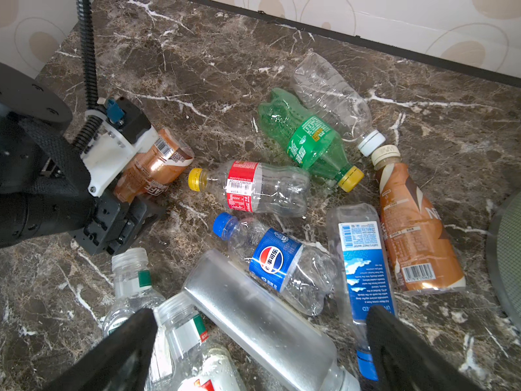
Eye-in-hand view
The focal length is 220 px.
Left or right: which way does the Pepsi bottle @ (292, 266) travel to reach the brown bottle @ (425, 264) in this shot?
right
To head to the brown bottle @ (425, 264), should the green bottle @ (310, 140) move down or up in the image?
down
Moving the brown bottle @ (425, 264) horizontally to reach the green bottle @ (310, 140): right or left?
left
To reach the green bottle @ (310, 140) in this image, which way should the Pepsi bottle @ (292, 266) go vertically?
up
